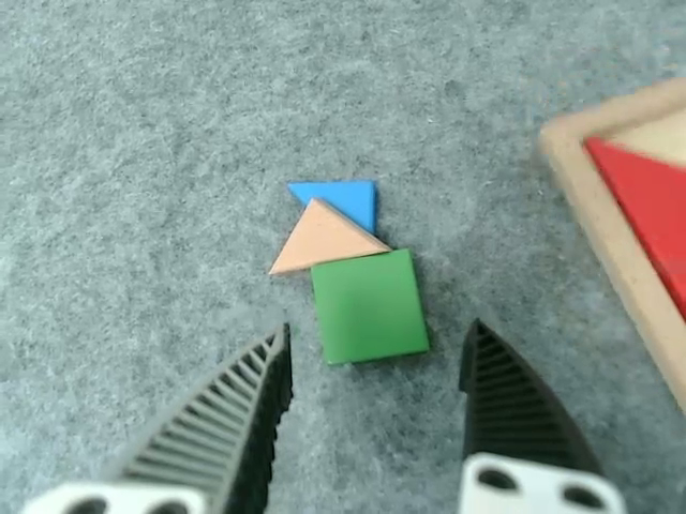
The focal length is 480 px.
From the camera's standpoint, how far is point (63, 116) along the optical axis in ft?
0.70

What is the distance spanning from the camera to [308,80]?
0.628 feet

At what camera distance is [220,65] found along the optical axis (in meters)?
0.20

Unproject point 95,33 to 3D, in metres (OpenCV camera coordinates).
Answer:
(-0.113, -0.104, 0.222)

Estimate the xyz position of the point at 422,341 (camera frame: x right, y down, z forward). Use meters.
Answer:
(0.024, 0.024, 0.145)

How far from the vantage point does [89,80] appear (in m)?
0.21

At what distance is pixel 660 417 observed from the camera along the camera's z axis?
0.445 ft

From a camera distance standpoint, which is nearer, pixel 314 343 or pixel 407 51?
pixel 314 343

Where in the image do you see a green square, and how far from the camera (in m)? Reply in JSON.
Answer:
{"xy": [370, 305], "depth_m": 0.148}

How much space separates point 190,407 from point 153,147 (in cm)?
13.7

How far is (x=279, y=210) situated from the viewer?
17.8cm

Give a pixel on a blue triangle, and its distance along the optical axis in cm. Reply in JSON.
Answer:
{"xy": [341, 199], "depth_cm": 16.7}

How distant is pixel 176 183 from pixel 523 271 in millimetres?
133

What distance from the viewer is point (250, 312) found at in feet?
0.55

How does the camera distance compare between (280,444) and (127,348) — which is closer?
(280,444)

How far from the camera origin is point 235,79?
19.9cm

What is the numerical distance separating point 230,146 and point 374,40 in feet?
0.23

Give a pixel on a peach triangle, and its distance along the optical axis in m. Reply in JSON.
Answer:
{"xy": [324, 239], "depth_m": 0.156}

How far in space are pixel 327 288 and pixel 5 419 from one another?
0.428 ft

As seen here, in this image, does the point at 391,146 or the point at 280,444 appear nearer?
the point at 280,444
